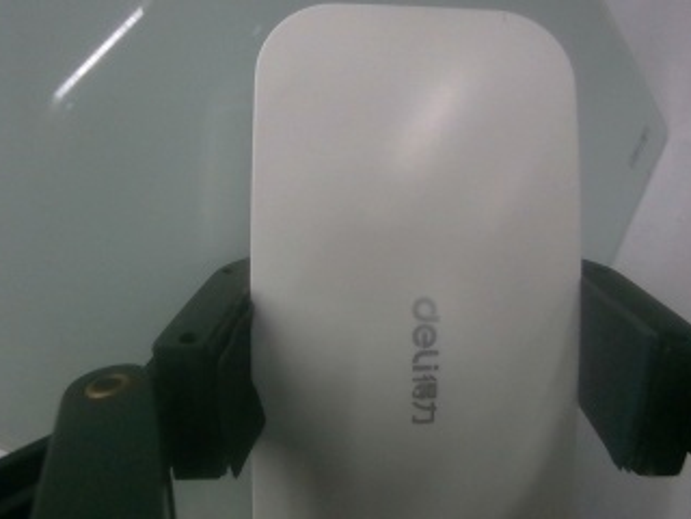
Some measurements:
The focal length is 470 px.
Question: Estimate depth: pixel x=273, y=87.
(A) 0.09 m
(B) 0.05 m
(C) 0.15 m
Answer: A

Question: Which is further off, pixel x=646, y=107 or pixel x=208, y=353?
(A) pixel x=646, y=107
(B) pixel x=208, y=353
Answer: A

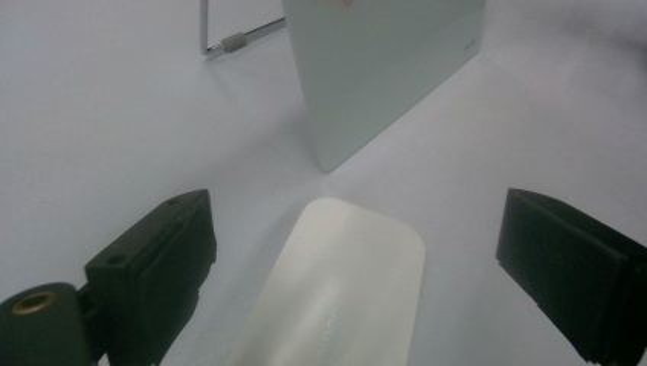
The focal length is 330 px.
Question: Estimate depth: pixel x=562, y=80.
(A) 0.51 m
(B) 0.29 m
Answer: B

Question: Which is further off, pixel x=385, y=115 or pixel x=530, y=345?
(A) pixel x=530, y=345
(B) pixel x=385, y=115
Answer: B

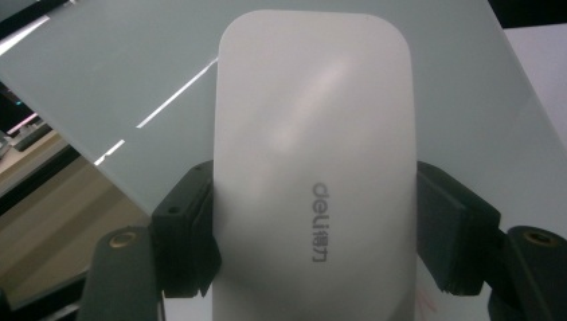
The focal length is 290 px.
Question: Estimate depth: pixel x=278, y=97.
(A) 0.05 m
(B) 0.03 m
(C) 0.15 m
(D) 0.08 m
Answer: D

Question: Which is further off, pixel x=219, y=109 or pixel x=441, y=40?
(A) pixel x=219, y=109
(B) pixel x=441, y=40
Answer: B

